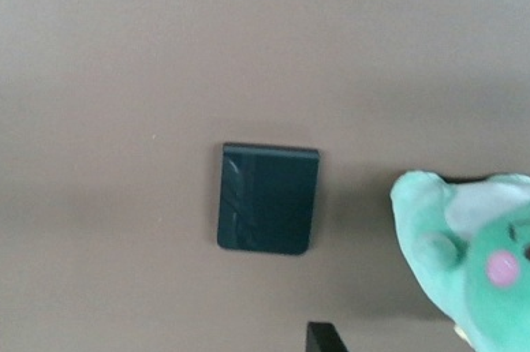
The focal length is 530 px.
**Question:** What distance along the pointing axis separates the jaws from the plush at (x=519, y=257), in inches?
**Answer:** Approx. 3.4 inches

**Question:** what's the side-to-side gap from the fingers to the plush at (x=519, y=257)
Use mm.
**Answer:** Right by 170 millimeters

